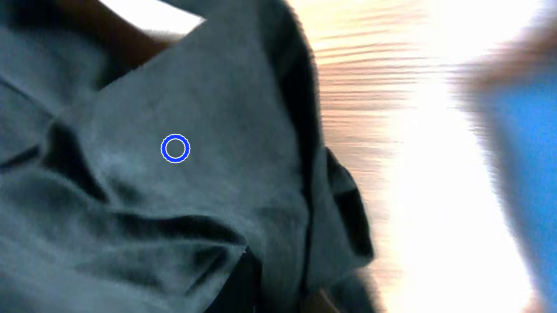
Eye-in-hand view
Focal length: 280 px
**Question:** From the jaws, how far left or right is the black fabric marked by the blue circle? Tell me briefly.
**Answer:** Around 0.046 m left.

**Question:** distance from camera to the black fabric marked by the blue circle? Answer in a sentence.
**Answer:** It's roughly 0.128 m from the lens.

